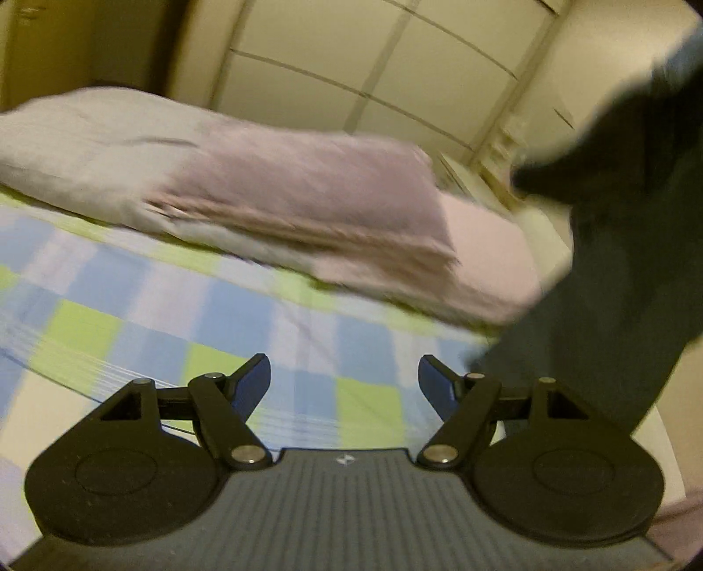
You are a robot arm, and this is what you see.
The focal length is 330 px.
What's the distance from my viewpoint to the pink pillow seen at [281, 193]? (Unit: millimeters) Leave out the unit.
714
Is the checked bedsheet seen at [145, 316] nearer the camera than pixel [525, 129], or is it the reverse?
checked bedsheet seen at [145, 316]
So which is further, pixel [480, 413] or pixel [568, 84]?
pixel [568, 84]
Which is nearest the camera out of pixel [85, 321] and pixel [446, 276]?
pixel [85, 321]
